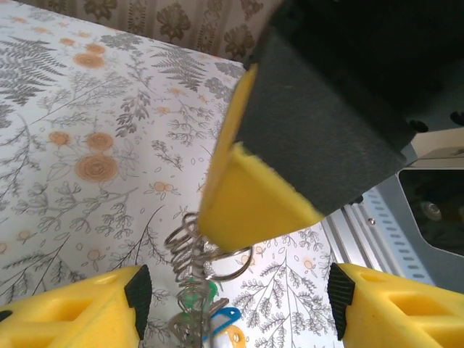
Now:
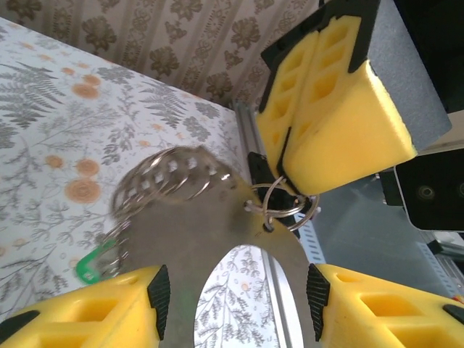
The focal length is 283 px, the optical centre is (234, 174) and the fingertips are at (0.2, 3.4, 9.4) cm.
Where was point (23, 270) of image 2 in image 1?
[31, 269]
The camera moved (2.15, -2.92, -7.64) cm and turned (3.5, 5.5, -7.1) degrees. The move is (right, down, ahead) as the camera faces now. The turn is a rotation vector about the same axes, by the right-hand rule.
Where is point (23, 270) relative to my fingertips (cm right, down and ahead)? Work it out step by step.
In image 1: (31, 269)
Lens distortion: small
Without the rotation = (31, 269) rotated by (-3.5, -5.5, 7.1) degrees = (-31, 267)
Parallax in x = -31 - 23 = -54 px
Pixels from centre = -31 - 234 = -265 px
Depth = (focal length * move right - pixels from centre * move ahead) / parallax = (283 * 2.15 - (-265) * (-7.64)) / (-54) = (608.45 - 2024.6) / (-54) = -1416.15 / (-54) = 26.2 cm
Right of the camera: about -19.8 cm
Down from the camera: about 9.0 cm
From the fingertips = (right, down, depth) - fingertips = (-19.8, 9.0, 26.2) - (0.2, 3.4, 9.4) = (-20.0, 5.6, 16.8) cm
Would the fingertips close on that exact spot? no
